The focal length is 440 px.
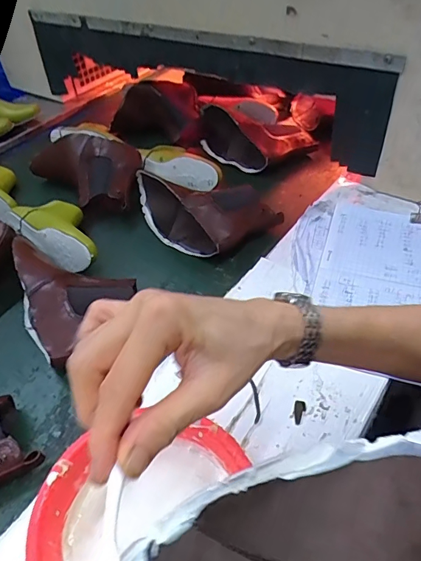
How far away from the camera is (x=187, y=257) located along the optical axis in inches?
29.51

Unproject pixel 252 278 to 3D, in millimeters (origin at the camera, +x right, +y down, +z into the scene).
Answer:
(61, -2, 641)

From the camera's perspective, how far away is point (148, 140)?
3.477 feet

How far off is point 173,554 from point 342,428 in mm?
323

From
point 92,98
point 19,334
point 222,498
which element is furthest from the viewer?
point 92,98

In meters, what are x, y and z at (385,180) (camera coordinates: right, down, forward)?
(0.304, -0.174, 0.757)

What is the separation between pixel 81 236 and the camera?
2.282 ft

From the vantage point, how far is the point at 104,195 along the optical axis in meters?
0.817

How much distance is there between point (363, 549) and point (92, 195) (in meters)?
0.741

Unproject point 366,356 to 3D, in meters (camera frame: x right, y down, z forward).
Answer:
(0.113, 0.055, 0.315)

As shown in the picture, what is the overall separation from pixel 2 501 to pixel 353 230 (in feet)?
1.998

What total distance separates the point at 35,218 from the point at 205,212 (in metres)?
0.308

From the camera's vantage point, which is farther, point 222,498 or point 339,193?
point 339,193

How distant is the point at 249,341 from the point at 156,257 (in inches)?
20.98

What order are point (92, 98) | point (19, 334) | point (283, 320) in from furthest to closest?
point (92, 98)
point (19, 334)
point (283, 320)

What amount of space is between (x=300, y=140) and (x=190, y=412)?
82.6cm

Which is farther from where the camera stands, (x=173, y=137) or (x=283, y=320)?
(x=173, y=137)

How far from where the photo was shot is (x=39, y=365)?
0.605 metres

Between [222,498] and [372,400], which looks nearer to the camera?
[222,498]

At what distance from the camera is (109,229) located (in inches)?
32.15

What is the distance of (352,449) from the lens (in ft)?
0.889

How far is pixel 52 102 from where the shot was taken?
1.253 metres

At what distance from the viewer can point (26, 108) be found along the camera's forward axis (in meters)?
1.114
